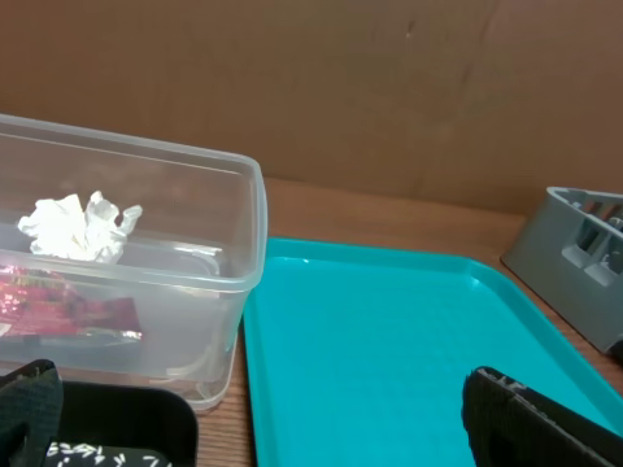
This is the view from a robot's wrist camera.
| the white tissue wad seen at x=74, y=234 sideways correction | Left by 14.8cm |
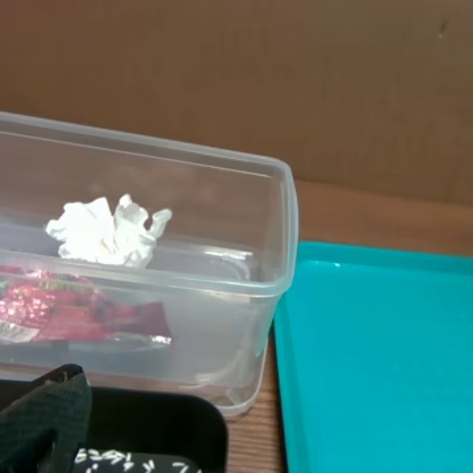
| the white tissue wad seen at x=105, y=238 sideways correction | Left by 14.5cm |
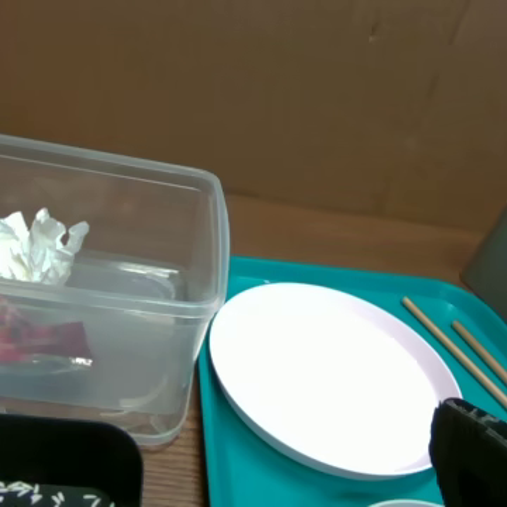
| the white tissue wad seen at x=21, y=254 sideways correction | Left by 14.0cm |
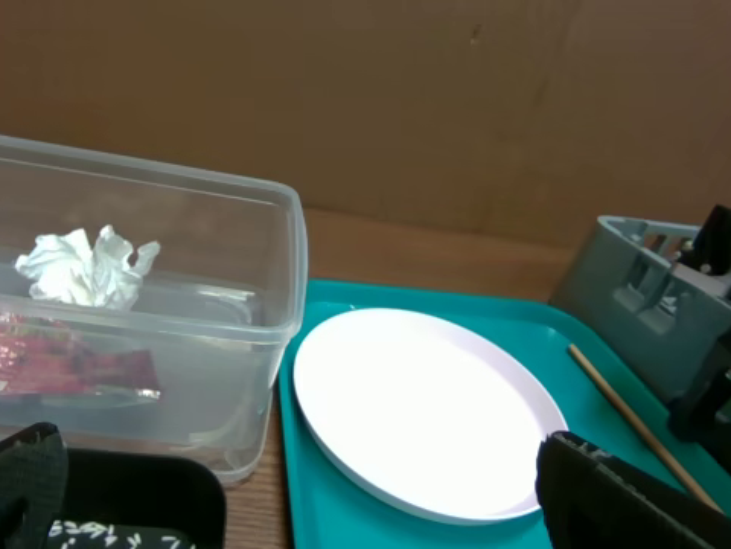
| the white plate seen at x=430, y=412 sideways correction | Right by 8.6cm |
